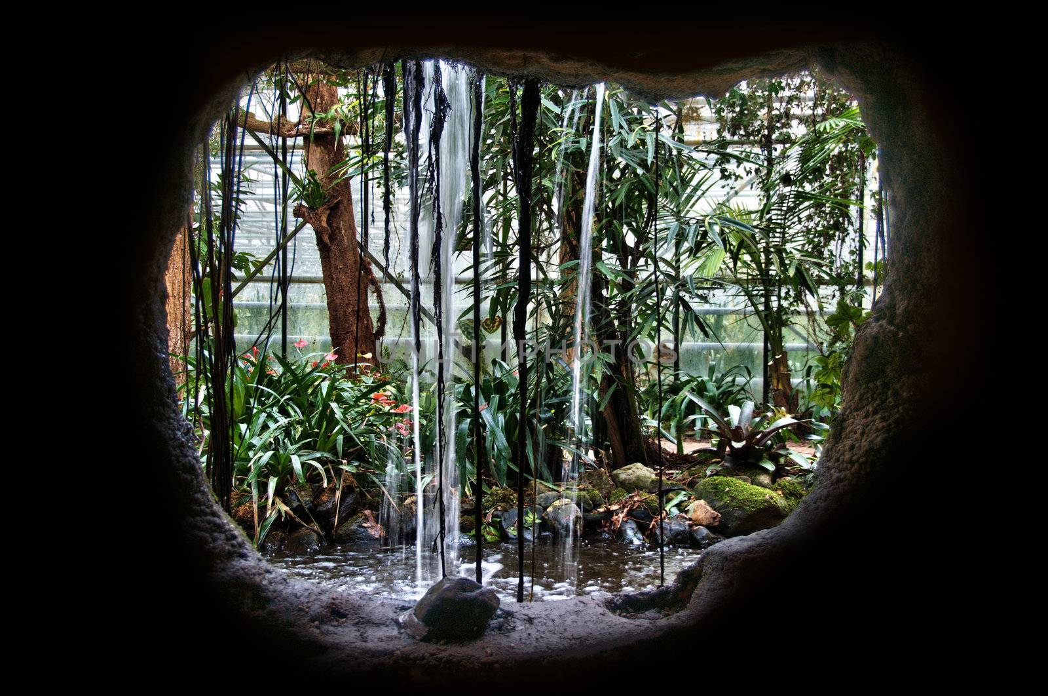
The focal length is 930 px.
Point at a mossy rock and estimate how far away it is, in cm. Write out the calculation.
Position in the image: (742, 505)
Endpoints: (695, 491), (785, 518)
Size in the image = √((785 − 695)² + (518 − 491)²) = 94 px
Physical size ≈ 39.2 cm
Distance from the camera = focal length × physical size / size in the image = 930 × 39.2 / 94 = 387.8 cm
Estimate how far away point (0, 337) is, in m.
1.36
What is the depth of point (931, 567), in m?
1.49
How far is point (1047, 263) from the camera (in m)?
1.40
